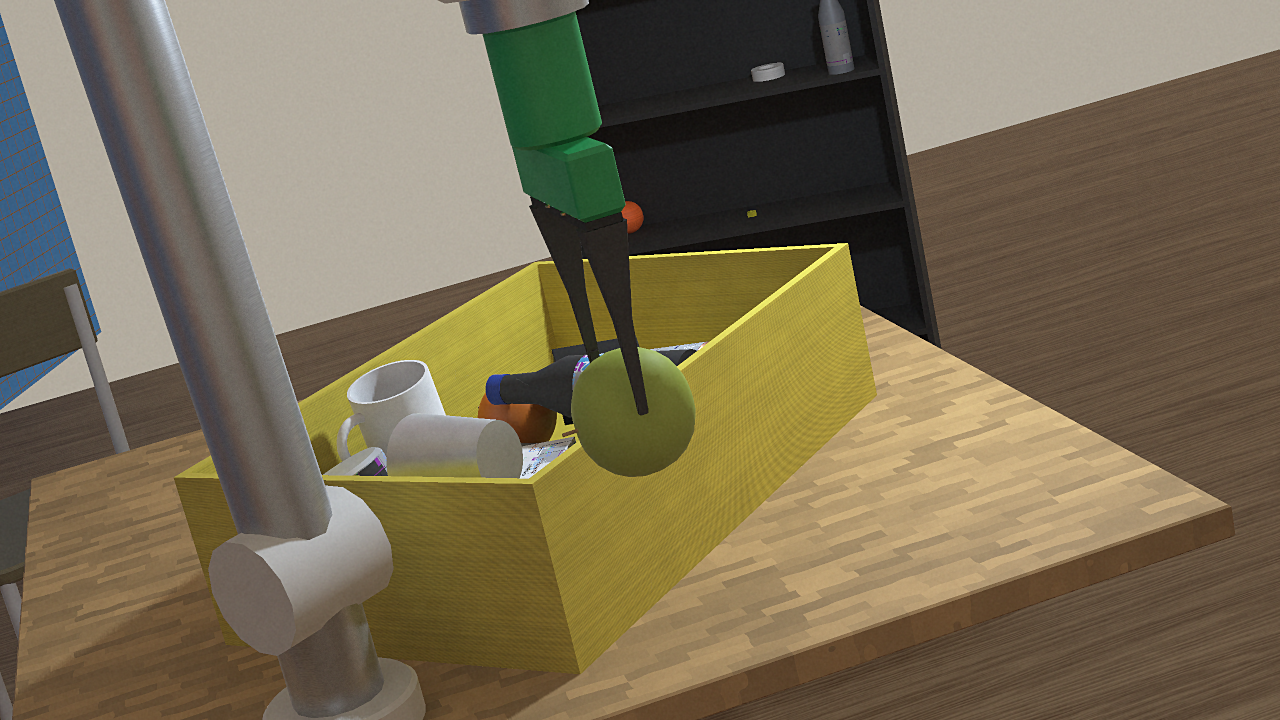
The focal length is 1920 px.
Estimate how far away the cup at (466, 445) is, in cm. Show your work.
True span ≈ 11.6 cm
Opposite edges: (388, 444), (521, 446)
Span in the image = √((521 − 388)² + (446 − 444)²) = 133 px
Depth = focal length × true span / span in the image = 1920 × 11.6 / 133 = 167.5 cm
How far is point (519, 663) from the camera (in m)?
1.59
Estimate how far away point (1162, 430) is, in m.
4.01
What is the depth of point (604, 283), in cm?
113.5
